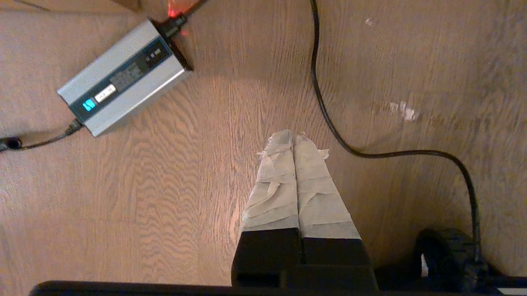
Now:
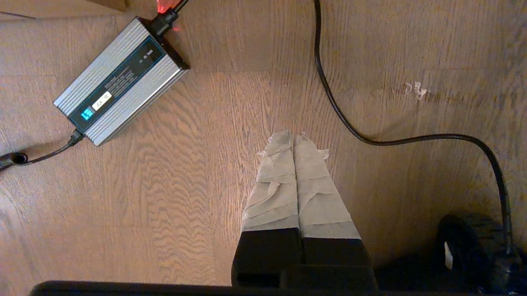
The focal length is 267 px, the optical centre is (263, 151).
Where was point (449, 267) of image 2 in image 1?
[425, 276]
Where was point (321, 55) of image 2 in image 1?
[317, 69]
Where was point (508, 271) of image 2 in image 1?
[476, 277]
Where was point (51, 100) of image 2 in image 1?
[54, 88]
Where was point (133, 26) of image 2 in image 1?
[144, 27]
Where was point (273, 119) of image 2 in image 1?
[268, 125]
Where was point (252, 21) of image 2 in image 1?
[256, 32]
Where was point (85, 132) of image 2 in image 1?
[85, 122]
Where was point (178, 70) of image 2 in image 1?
[181, 70]
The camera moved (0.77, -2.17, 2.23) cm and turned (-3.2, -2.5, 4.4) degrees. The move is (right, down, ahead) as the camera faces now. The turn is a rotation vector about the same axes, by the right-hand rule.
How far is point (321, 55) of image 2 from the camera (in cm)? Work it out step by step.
Match in image 1: (317, 69)
Lens distortion: small
Without the rotation = (317, 69) rotated by (3.2, 2.5, -4.4) degrees = (323, 47)
Parallax in y = 47 - 55 = -8 px, too small to triangulate
Estimated depth ~ 45.8 cm
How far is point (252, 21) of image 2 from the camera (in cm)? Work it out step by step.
Match in image 1: (256, 32)
Lens distortion: small
Without the rotation = (256, 32) rotated by (3.2, 2.5, -4.4) degrees = (258, 14)
Parallax in y = 14 - 21 = -7 px, too small to triangulate
Estimated depth ~ 44.3 cm
